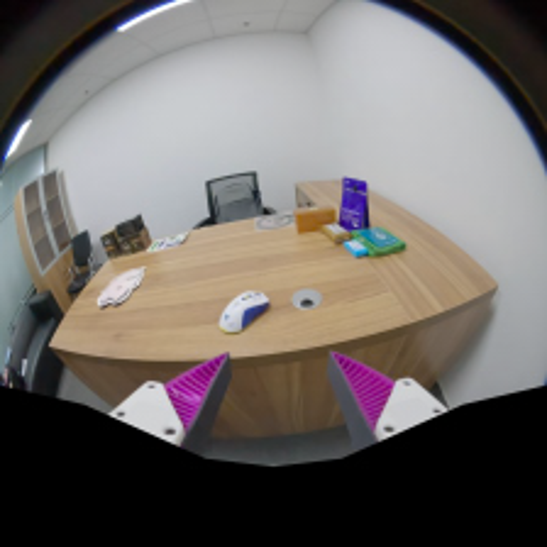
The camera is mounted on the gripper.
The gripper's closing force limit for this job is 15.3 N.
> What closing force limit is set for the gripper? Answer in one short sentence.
The closing force limit is 15.3 N.
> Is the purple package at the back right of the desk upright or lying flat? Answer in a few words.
It is standing upright.
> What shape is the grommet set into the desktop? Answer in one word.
Round
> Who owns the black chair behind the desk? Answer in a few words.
The photo can't tell us.
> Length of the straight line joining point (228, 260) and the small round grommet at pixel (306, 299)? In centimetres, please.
They're about 31.5 cm apart.
